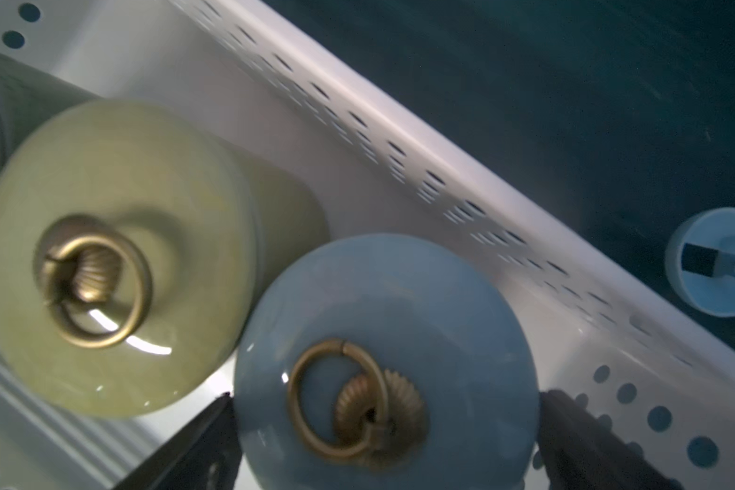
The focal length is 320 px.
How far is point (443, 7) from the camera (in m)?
0.159
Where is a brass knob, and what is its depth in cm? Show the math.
Location: (85, 251)
Opposite edges: (74, 216), (115, 344)
Span in the image = √((115 − 74)² + (344 − 216)²) = 134 px
True span ≈ 3.0 cm
Distance = focal length × true span / span in the image = 320 × 3.0 / 134 = 7.2 cm
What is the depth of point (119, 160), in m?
0.077
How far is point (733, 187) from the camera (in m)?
0.150
